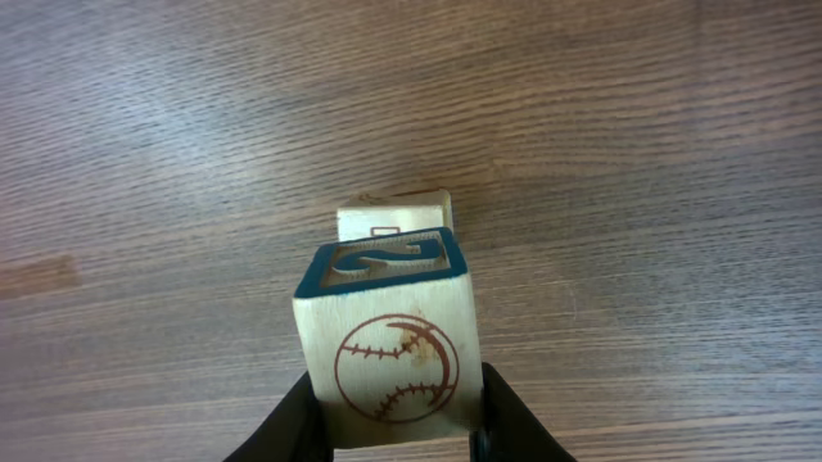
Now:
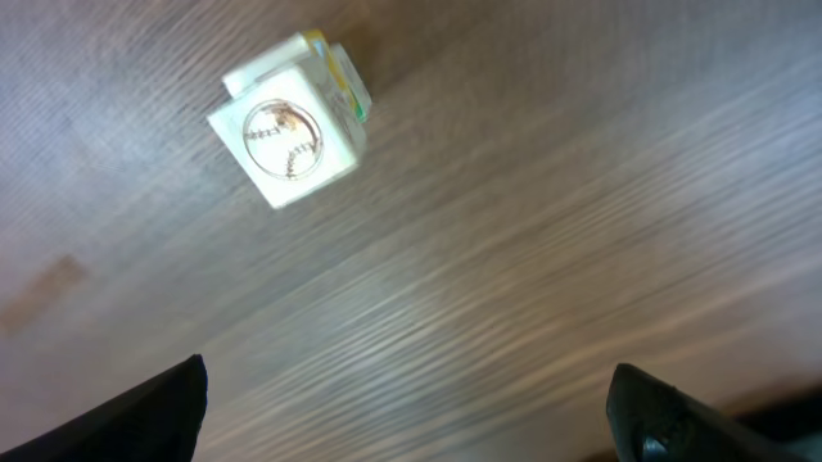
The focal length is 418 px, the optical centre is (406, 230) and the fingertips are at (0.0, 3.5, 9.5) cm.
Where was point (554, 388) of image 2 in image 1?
out of view
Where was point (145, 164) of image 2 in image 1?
[198, 211]
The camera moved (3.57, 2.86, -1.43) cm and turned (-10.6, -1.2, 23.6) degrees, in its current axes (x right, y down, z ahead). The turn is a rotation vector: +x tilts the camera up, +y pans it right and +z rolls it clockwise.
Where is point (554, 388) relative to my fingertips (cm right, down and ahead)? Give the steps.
In image 1: out of view, so can't triangulate
Depth by eye ≈ 28.1 cm
Right of the camera = (x − centre x) × depth ÷ focal length = (554 − 406) × 28.1 ÷ 418 = 9.9 cm
Down from the camera = (y − centre y) × depth ÷ focal length = (388 − 230) × 28.1 ÷ 418 = 10.6 cm
From the fingertips = (right, down, depth) − fingertips = (9.9, 10.6, 28.1) − (0.0, 3.5, 9.5) = (9.9, 7.1, 18.6) cm
Would closing now pinch that exact spot? no
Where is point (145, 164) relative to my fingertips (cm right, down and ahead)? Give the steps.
In image 1: (198, 211)
Lens distortion: small
With the camera's turn undone = (198, 211) rotated by (10.6, 1.2, -23.6) degrees = (201, 219)
Parallax in x = 201 − 145 = 56 px
Pixels from centre = 201 − 406 = -205 px
Depth = (focal length × move right − pixels from centre × move ahead) ÷ parallax = (418 × 3.57 − (-205) × (-1.43)) ÷ 56 = (1492.26 − 293.15) ÷ 56 = 1199.11 ÷ 56 = 21.4 cm
Right of the camera = (x − centre x) × depth ÷ focal length = (145 − 406) × 21.4 ÷ 418 = -13.4 cm
Down from the camera = (y − centre y) × depth ÷ focal length = (164 − 230) × 21.4 ÷ 418 = -3.4 cm
From the fingertips = (right, down, depth) − fingertips = (-13.4, -3.4, 21.4) − (0.0, 3.5, 9.5) = (-13.4, -6.9, 11.9) cm
Would closing now pinch that exact spot? no
